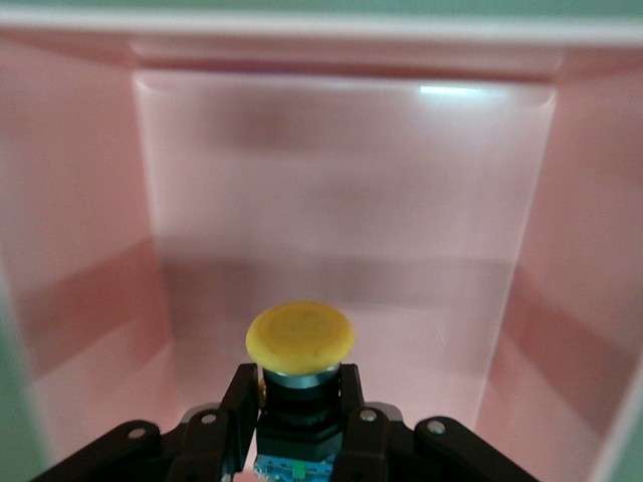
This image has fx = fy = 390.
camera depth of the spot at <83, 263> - 19.4 cm
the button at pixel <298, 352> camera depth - 13.5 cm
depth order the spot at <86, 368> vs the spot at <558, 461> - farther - the spot at <86, 368>
